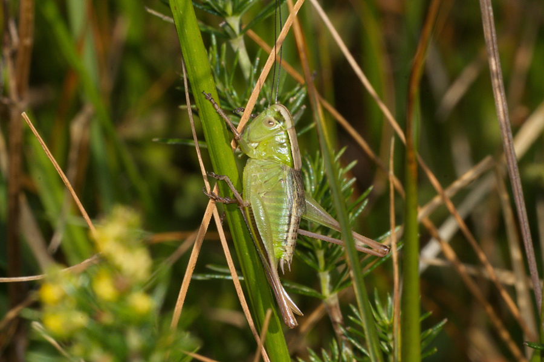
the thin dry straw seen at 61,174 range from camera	65 millimetres
